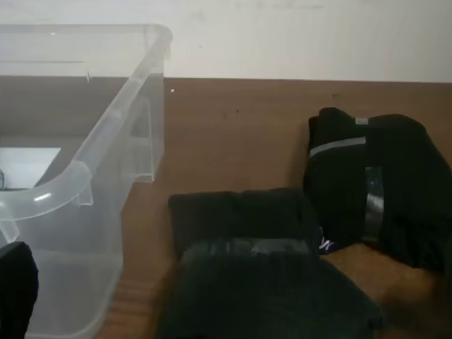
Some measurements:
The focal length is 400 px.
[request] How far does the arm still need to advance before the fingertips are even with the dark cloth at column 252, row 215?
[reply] About 17.8 cm.
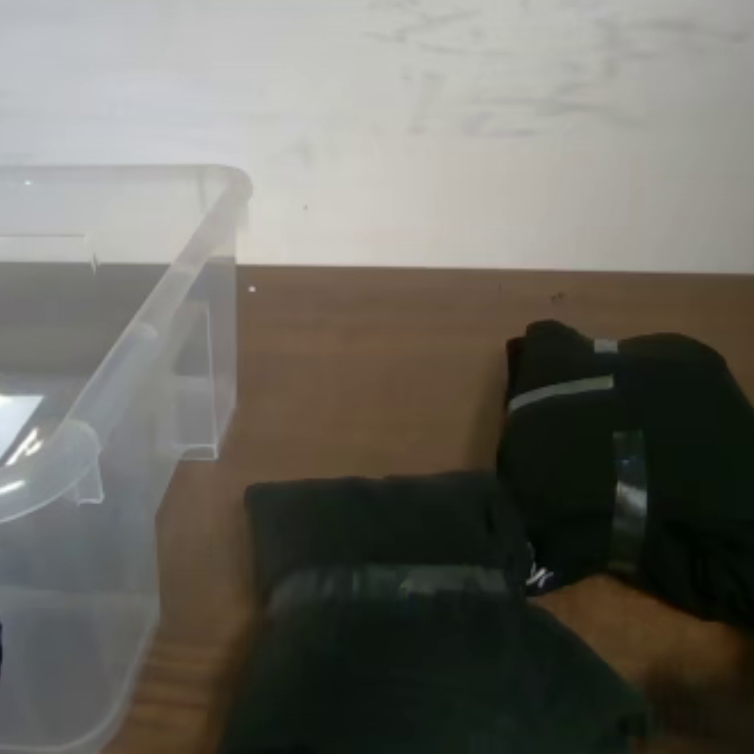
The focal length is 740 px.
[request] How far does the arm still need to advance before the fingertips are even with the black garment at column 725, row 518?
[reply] About 16.6 cm.
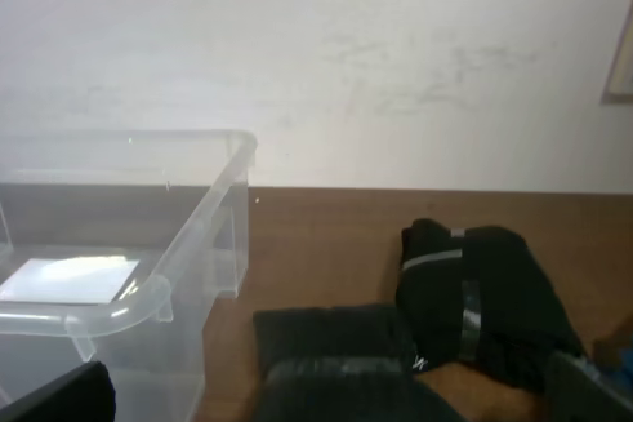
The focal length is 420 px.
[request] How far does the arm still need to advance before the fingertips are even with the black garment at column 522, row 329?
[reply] About 16.7 cm.
